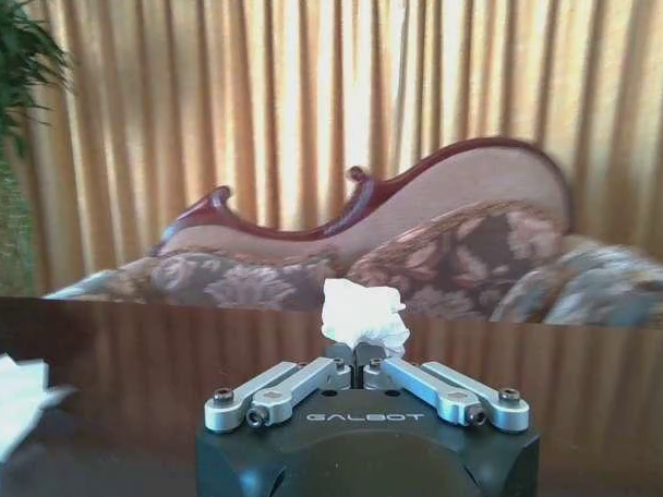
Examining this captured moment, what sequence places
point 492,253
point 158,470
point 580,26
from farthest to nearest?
point 580,26, point 492,253, point 158,470

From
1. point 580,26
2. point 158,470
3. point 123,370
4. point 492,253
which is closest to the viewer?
point 158,470

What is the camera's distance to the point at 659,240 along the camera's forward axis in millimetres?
2075

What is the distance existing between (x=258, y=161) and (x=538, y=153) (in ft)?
4.403

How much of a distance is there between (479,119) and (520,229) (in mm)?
961

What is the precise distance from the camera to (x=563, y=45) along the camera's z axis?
6.508 ft

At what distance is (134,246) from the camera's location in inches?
96.61

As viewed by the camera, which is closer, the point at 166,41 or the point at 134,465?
the point at 134,465

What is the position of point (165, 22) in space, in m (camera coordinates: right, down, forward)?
(-0.852, -1.161, 2.179)

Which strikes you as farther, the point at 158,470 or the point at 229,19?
the point at 229,19

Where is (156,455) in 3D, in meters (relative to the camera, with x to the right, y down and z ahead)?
(-0.120, 0.141, 0.287)

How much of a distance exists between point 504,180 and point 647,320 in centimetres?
86.2

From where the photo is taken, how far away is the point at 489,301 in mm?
1356

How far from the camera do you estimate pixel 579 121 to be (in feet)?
6.644

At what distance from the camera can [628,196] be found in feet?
6.747

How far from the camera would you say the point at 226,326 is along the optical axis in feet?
1.663

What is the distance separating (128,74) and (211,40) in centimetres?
49.3

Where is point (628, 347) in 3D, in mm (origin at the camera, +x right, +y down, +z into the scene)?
(320, 107, 455)

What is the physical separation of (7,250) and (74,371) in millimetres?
1821

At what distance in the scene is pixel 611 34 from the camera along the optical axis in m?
1.942

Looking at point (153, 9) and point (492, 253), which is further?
point (153, 9)

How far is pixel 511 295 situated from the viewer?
3.836ft

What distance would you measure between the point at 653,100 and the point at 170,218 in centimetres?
249.5
